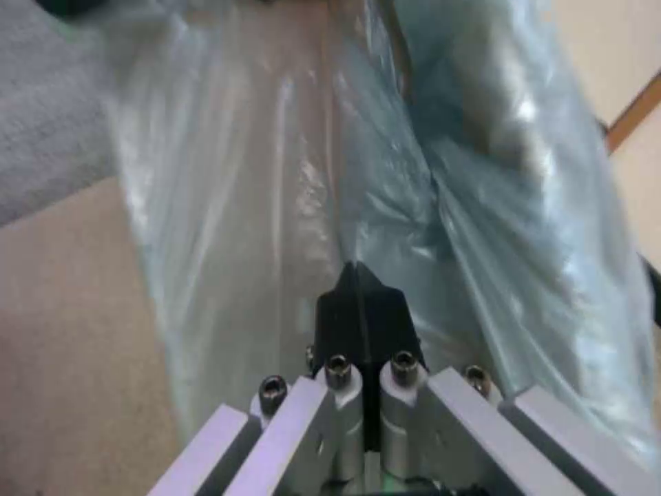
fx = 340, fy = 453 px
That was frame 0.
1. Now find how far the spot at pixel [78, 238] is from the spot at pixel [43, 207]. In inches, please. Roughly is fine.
2
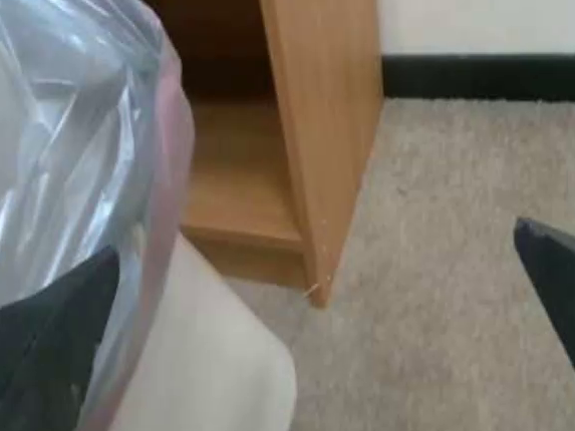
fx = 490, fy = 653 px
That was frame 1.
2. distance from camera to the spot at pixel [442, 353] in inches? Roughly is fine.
19
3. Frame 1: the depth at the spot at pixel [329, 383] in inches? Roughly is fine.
20
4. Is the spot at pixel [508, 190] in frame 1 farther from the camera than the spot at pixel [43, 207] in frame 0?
Yes
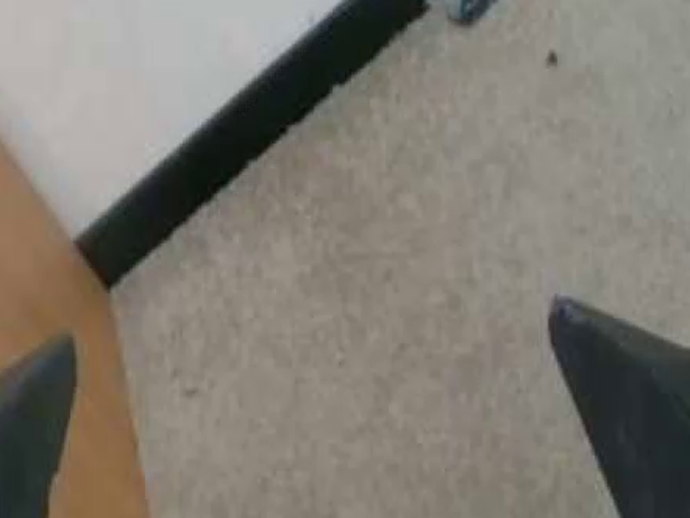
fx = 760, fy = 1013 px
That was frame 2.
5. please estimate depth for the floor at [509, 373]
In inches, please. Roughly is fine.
20
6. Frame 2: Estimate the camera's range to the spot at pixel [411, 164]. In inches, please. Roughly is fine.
26
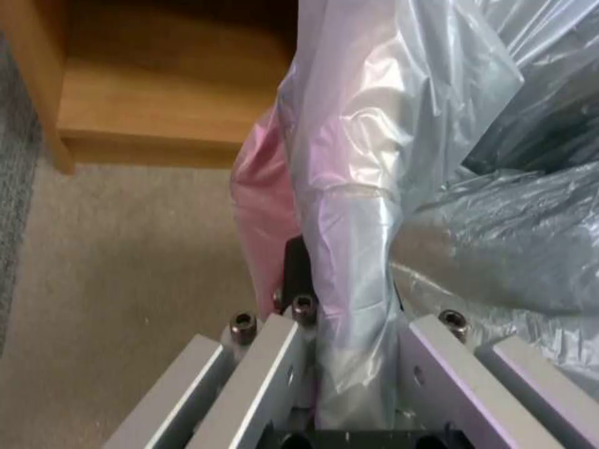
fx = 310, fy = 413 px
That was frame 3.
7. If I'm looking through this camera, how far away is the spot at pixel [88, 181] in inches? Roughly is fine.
17
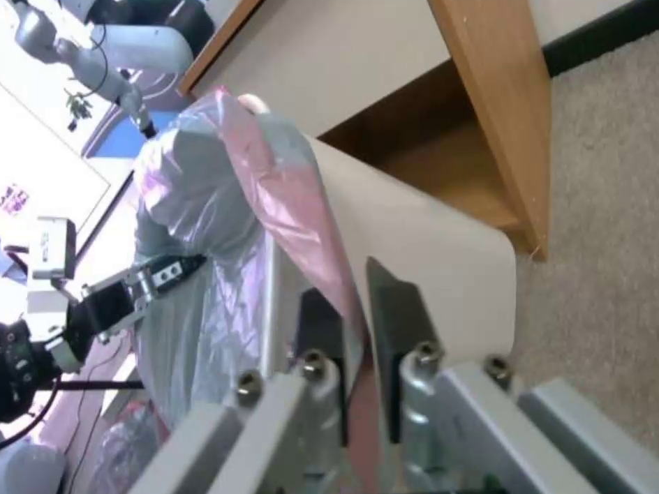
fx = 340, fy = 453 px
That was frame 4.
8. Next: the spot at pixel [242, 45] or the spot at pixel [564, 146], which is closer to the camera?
spot at pixel [242, 45]
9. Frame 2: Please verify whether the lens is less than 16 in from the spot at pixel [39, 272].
No
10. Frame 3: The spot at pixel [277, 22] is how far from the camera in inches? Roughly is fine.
23
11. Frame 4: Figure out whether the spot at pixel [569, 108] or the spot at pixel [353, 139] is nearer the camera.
spot at pixel [569, 108]
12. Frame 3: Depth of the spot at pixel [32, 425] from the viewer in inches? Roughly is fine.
13
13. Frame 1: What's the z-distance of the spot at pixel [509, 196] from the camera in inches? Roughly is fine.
24
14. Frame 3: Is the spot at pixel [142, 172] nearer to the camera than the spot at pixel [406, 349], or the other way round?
spot at pixel [406, 349]
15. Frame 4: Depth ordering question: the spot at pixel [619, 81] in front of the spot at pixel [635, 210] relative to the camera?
No
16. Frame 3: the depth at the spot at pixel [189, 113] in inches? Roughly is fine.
17
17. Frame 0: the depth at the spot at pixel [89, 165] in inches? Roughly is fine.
19
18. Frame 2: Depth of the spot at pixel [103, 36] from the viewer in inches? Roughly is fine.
26
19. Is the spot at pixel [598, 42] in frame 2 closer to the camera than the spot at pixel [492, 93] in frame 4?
No
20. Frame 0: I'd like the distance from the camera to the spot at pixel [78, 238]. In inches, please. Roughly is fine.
18
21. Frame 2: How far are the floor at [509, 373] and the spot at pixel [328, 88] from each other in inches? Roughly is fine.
14
